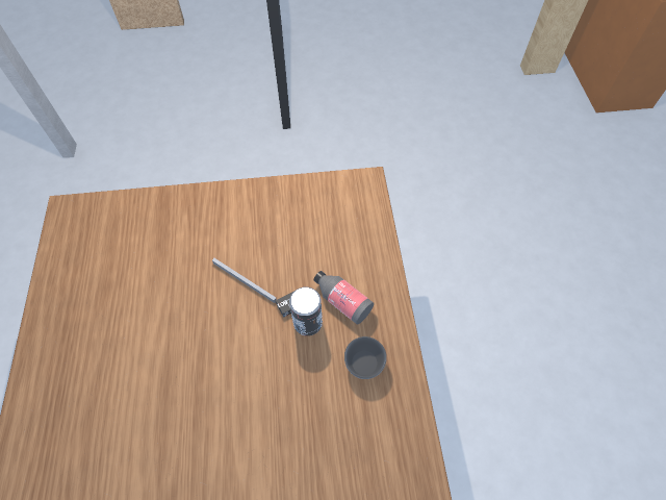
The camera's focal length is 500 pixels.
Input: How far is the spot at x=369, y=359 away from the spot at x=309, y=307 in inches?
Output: 7 inches
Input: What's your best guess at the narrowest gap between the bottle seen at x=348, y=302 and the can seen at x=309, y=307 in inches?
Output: 1 inch
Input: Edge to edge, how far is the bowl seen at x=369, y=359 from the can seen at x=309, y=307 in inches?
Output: 3 inches
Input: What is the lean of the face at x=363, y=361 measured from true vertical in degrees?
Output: 90°
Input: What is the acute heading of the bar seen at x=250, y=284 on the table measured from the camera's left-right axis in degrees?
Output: 34°
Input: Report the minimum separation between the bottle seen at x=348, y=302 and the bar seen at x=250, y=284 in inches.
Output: 4 inches
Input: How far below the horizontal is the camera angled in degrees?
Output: 59°
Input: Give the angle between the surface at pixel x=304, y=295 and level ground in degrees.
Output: 0°
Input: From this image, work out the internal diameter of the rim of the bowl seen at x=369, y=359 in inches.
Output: 3 inches
